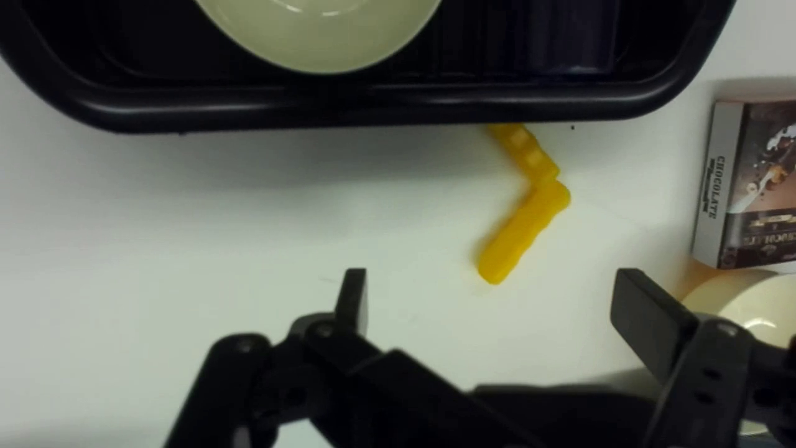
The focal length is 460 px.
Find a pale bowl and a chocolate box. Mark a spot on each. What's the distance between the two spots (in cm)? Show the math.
Pale bowl: pixel (323, 37), depth ≈ 15.1 cm
Chocolate box: pixel (759, 187), depth ≈ 19.5 cm
Difference across the image ≈ 18.5 cm
Depth difference = 19.5 − 15.1 = 4.4 cm
Total distance = √(difference across the image² + depth difference²) = √(18.5² + 4.4²) = 19.0 cm
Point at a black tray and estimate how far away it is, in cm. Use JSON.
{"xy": [335, 112], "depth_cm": 15.1}
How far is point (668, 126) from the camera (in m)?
0.20
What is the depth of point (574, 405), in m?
0.09
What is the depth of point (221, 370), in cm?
10.0
